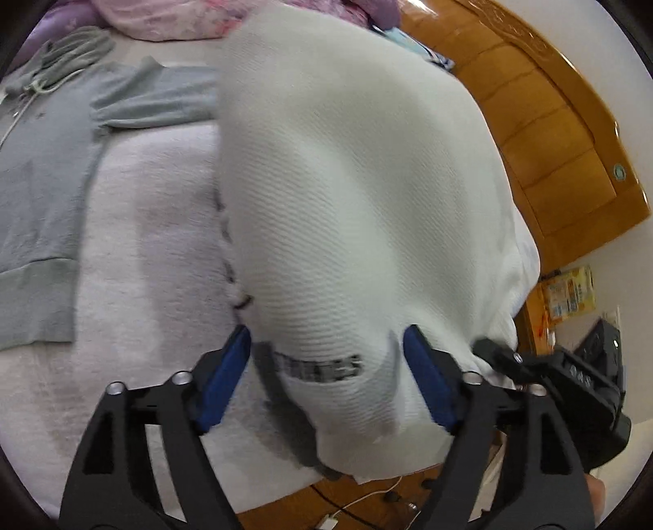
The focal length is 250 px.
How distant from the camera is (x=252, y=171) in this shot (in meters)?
0.095

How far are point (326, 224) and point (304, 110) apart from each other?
54 mm

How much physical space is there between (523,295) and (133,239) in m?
0.807

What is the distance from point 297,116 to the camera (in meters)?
0.096

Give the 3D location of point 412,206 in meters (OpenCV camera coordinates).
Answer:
(0.046, -0.031, 0.131)

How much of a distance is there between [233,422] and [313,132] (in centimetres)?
21.8

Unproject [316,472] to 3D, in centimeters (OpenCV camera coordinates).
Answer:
(-1.3, 21.3, 18.6)

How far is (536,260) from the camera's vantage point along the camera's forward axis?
0.594m

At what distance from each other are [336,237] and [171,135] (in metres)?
0.259

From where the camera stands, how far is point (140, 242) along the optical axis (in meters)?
0.176

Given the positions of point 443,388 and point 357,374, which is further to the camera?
point 357,374

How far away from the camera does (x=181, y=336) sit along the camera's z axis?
0.569 ft

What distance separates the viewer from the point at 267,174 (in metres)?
0.094

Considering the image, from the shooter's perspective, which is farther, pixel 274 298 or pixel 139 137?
pixel 139 137

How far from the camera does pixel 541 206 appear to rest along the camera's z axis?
581mm

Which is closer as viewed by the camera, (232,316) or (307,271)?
(307,271)

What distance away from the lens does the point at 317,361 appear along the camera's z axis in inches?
3.85

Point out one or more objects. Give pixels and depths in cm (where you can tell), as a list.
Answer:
- white sweater (351, 196)
- pale blanket (155, 261): 18.0 cm
